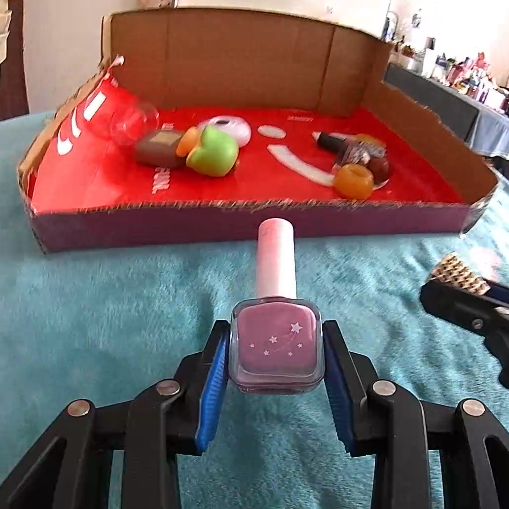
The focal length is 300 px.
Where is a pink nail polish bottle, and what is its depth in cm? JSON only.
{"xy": [275, 347], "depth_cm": 10.5}
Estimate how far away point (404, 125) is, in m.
0.324
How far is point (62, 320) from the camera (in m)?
0.133
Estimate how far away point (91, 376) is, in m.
0.118
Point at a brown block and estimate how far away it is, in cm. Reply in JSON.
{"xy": [161, 149], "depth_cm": 23.5}
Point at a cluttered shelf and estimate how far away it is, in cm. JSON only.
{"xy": [474, 86], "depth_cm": 133.8}
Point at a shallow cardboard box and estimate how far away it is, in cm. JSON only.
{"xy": [247, 226], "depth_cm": 18.4}
